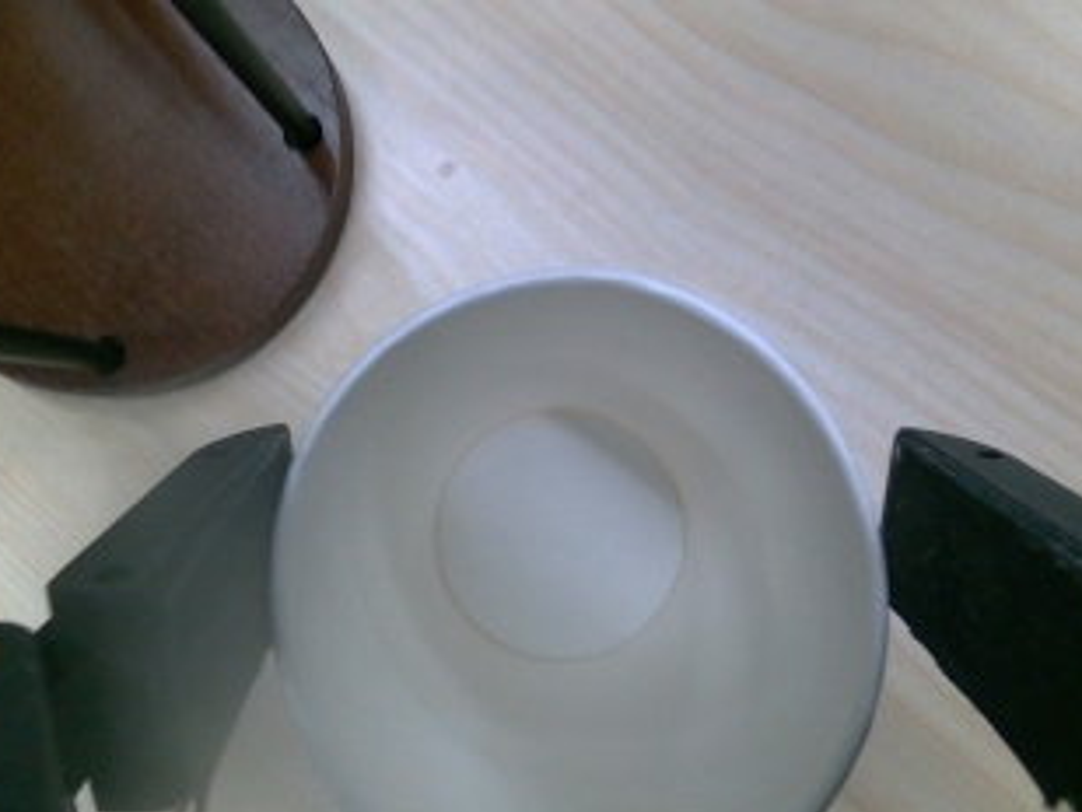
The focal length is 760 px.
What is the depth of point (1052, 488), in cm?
8.0
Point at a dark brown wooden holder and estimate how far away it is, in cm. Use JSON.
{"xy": [117, 215], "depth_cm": 16.4}
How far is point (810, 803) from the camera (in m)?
0.082
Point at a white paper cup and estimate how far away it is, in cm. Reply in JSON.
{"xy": [579, 593], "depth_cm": 12.5}
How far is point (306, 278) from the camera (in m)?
0.164
